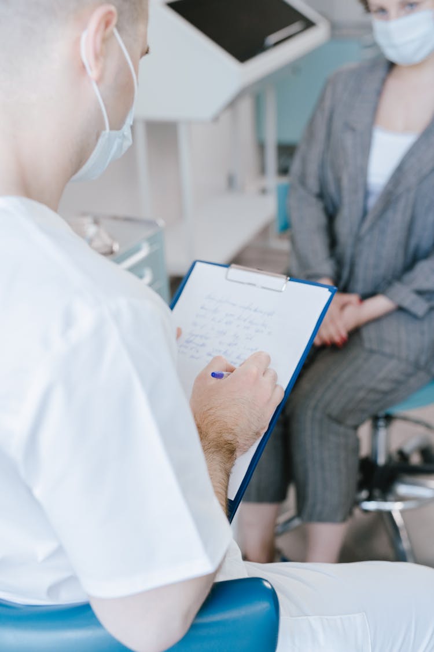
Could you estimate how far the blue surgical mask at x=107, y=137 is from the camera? approx. 40.2 inches
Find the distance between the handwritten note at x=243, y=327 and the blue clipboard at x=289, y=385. approx. 4.6 inches
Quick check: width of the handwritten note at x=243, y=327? approx. 7.4 inches
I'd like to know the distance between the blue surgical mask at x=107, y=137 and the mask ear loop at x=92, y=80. approx. 3.7 inches
